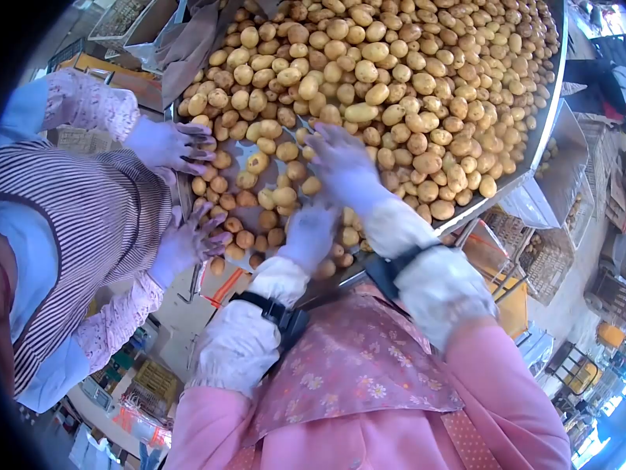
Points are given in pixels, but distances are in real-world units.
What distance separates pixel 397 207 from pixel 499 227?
3.203ft

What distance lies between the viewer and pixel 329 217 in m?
0.451

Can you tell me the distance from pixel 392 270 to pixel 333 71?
1.214 ft

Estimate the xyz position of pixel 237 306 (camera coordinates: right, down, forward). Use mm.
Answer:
(-106, 97, 312)

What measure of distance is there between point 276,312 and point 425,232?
242 mm

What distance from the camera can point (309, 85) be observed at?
14.64 inches

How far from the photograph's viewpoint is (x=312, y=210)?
454 millimetres

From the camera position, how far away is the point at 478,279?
0.259 m

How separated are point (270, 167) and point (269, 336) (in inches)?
13.55

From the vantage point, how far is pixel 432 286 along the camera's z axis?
27.2 centimetres

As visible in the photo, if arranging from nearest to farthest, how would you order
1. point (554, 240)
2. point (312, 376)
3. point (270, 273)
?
point (312, 376), point (270, 273), point (554, 240)

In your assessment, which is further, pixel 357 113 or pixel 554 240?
pixel 554 240

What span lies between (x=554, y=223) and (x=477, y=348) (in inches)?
25.71

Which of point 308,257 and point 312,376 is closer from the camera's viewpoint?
point 312,376

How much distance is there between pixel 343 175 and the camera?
358mm

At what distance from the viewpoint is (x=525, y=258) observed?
3.358ft

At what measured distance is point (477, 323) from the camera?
0.220 m

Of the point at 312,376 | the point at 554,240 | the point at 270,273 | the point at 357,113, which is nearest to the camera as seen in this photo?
the point at 312,376

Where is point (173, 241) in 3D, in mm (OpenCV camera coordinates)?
(-273, 9, 411)

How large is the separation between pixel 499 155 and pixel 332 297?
1.745 ft

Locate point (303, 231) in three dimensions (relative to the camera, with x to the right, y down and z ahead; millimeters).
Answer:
(-17, -6, 430)

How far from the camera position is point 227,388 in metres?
0.223

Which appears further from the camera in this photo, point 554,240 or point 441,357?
point 554,240
